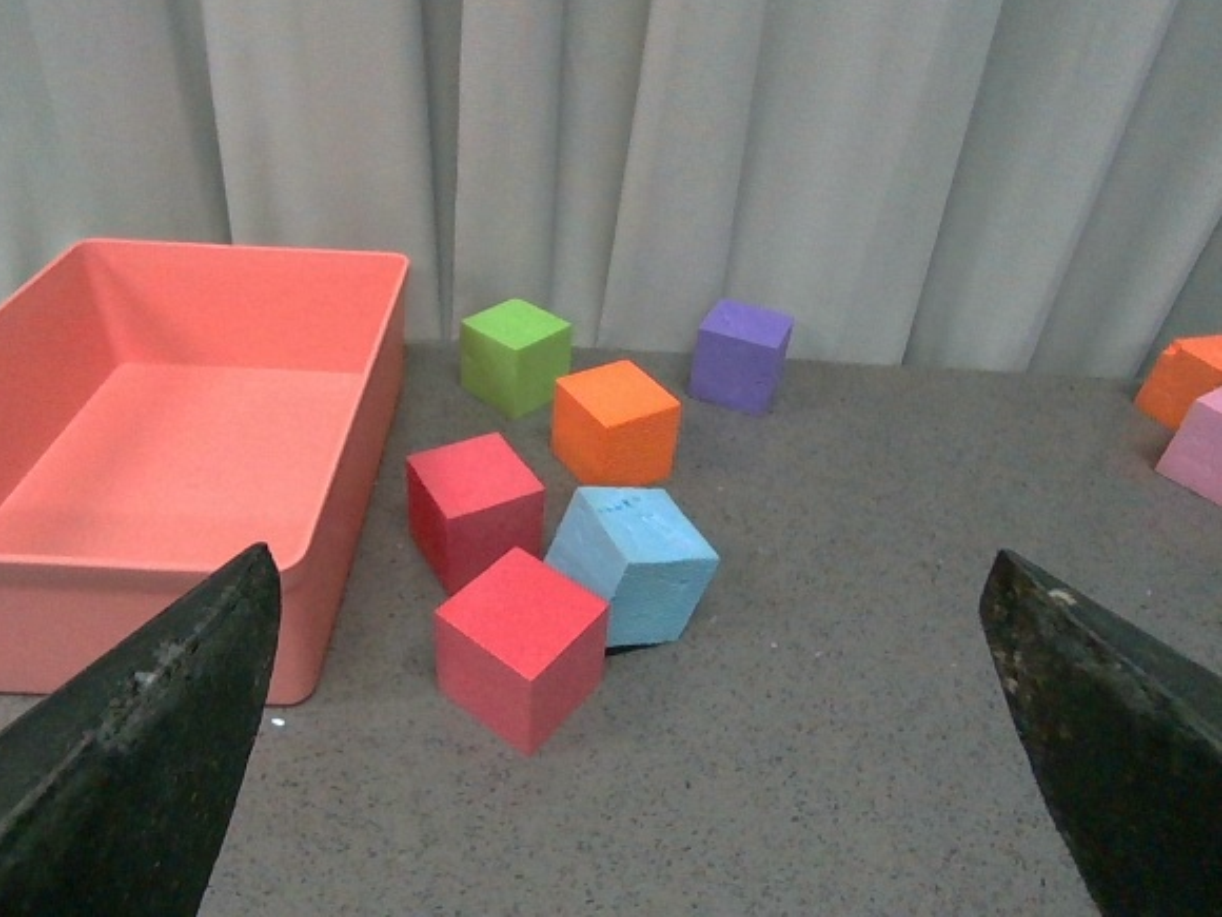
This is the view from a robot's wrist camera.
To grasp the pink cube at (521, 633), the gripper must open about 8cm.
